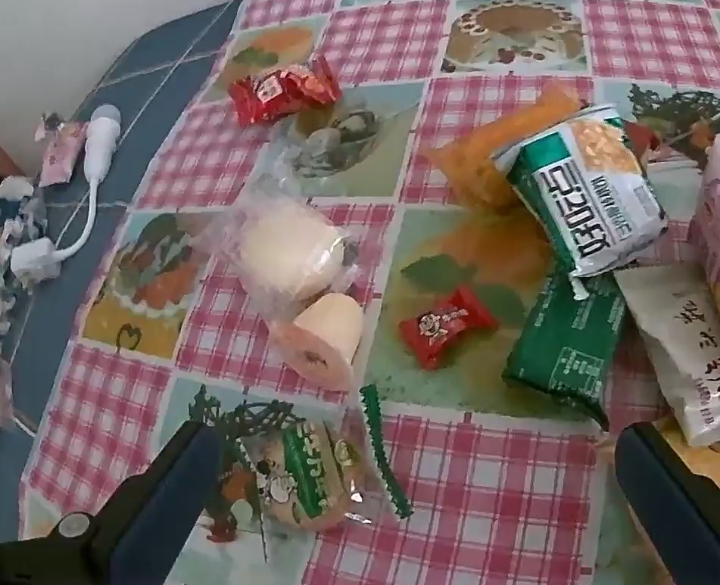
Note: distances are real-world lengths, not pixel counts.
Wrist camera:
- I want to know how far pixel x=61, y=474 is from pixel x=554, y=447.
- 12.7 inches
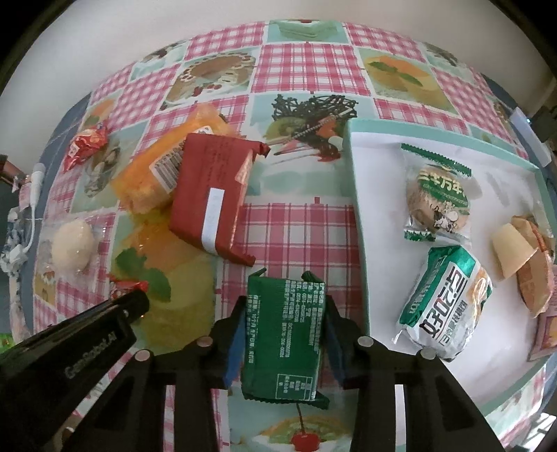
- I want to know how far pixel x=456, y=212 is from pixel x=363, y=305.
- 3.6 inches
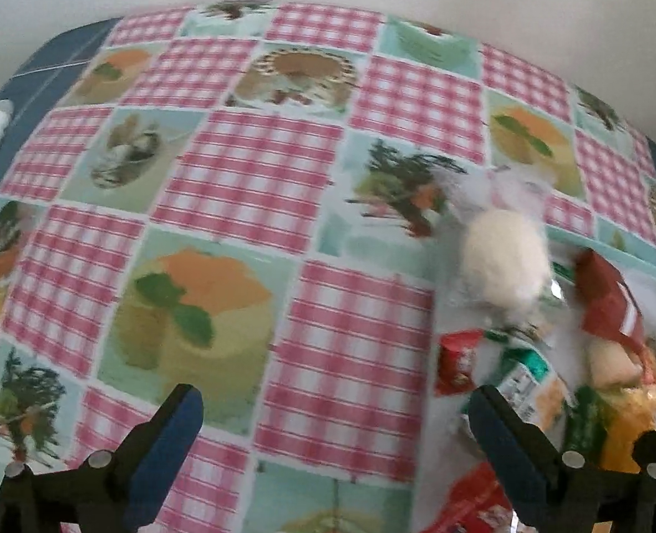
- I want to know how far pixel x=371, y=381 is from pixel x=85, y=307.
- 8.0 inches
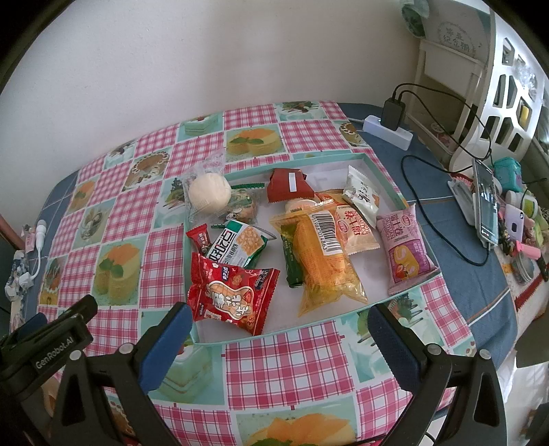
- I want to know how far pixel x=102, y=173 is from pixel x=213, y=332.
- 21.0 inches
